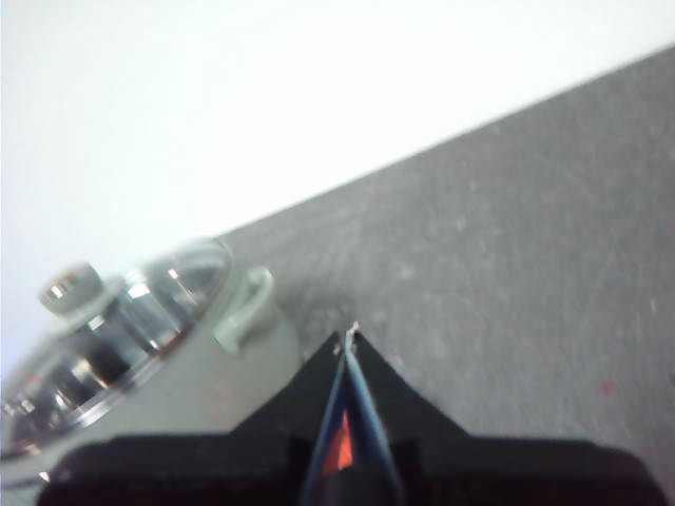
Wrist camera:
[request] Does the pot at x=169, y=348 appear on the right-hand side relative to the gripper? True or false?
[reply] false
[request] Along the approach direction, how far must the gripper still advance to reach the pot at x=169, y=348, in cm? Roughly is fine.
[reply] Roughly 16 centimetres.
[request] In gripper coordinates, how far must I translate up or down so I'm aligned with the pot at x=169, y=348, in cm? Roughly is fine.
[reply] 11 centimetres down.
